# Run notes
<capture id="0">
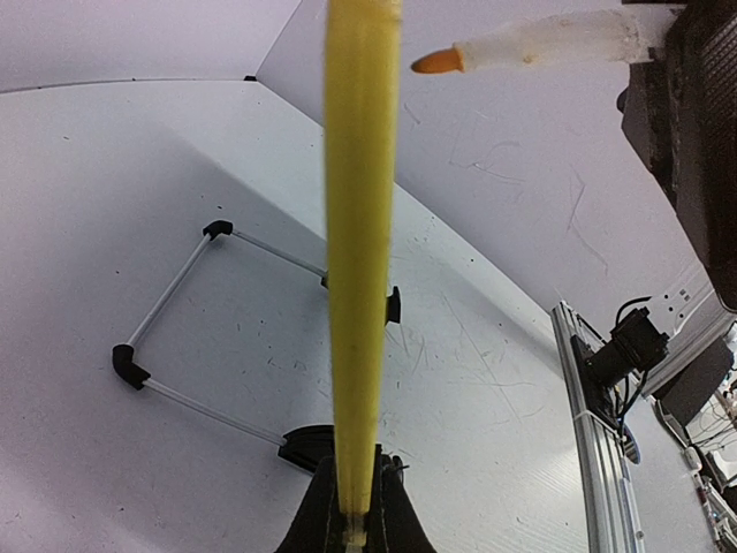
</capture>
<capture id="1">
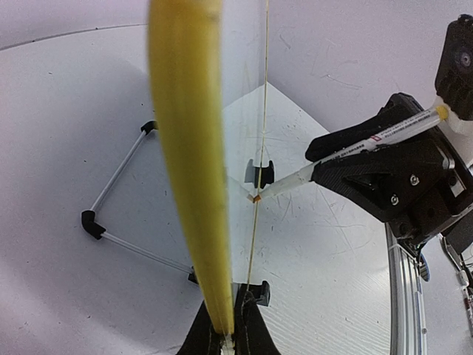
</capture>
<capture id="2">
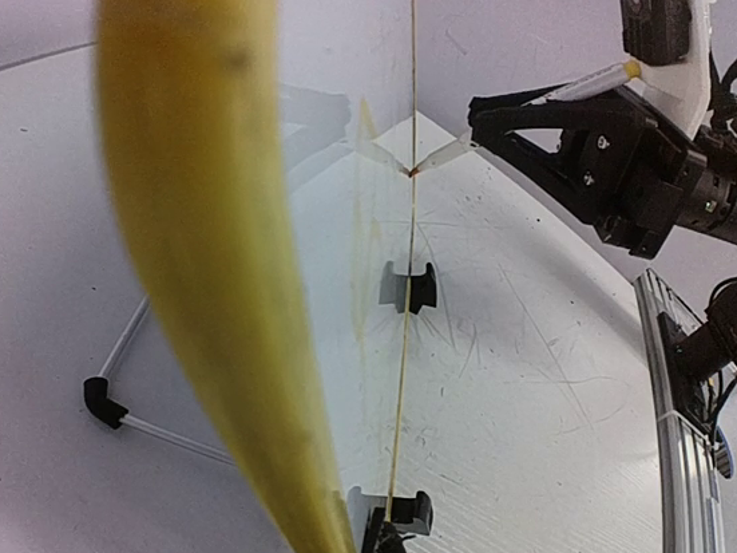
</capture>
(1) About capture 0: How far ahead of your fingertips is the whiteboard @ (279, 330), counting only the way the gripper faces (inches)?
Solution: 6.4 inches
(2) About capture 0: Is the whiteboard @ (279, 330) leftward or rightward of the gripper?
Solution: Left
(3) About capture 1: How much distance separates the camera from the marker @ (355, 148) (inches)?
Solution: 5.2 inches
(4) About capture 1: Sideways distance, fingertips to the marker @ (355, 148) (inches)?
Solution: Right by 2.8 inches
